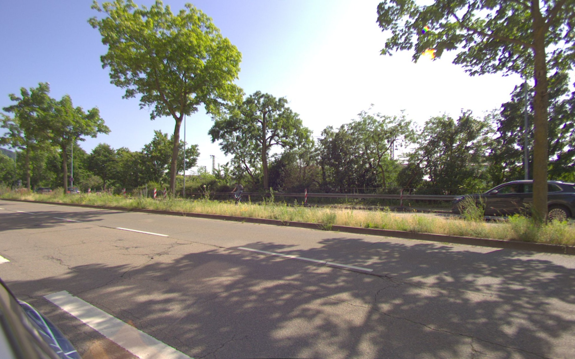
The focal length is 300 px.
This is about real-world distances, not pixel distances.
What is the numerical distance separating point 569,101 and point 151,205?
76.9 ft

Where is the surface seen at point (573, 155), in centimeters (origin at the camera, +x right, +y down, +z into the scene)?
(1603, -126, 1650)

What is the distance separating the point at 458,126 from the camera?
19759 millimetres

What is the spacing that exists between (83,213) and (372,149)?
76.4 ft

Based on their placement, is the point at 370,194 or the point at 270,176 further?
the point at 270,176

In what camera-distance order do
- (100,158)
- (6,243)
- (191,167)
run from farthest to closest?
(100,158) > (191,167) > (6,243)

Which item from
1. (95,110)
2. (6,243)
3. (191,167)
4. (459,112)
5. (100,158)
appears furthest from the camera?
(100,158)

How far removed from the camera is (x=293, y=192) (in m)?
26.8

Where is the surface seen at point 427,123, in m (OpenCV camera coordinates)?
(11.89, -4.44, 24.57)

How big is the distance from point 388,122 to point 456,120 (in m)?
5.30

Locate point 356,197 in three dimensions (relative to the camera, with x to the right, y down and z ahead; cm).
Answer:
(564, 141, 2290)

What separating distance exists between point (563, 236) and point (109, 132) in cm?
2987

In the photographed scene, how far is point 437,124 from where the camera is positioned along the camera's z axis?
22.4 m

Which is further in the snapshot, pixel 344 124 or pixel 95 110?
pixel 95 110

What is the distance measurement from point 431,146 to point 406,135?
8.68 feet

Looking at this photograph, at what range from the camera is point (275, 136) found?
28.5 meters

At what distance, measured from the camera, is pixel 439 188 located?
778 inches

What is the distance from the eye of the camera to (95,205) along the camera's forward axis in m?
18.9

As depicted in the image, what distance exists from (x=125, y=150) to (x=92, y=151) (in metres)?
4.95

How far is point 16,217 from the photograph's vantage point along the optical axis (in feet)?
47.1

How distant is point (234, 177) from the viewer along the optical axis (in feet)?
106

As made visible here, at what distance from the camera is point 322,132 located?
28.8 metres

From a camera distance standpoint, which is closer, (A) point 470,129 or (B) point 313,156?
(A) point 470,129
